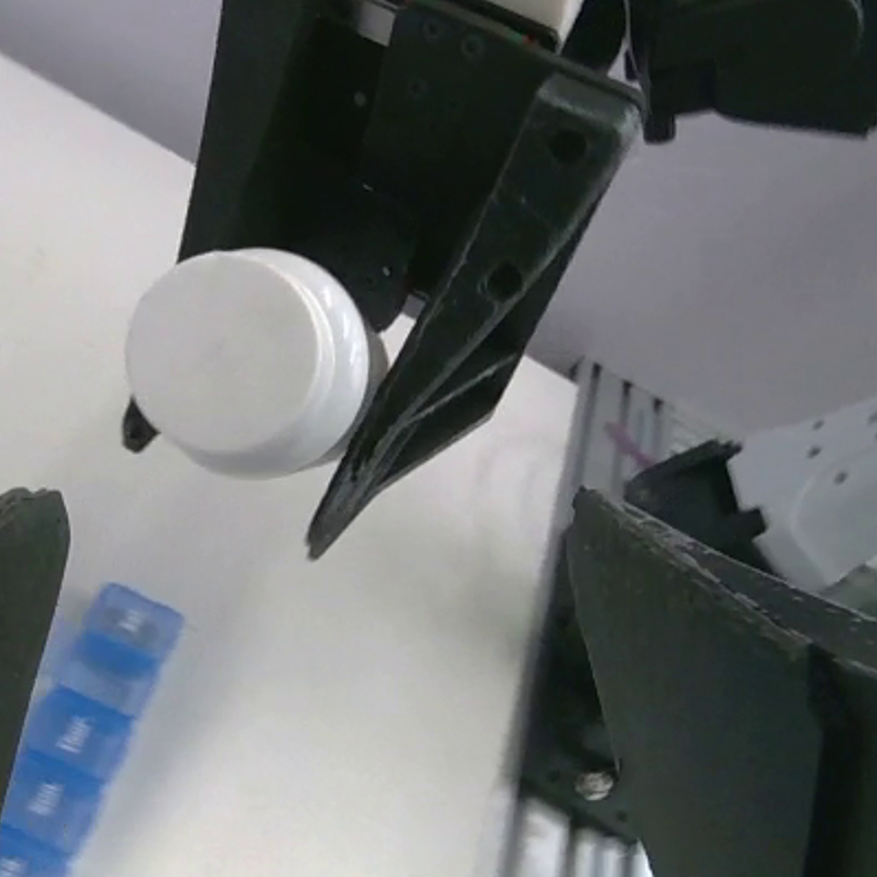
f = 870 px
Need depth of the small white cap @ [250, 351] from the camera. Use inches. Digits only.
6.4
Please say whether the small white cap @ [250, 351] lies to the right of the robot's hand. (Y/N)
N
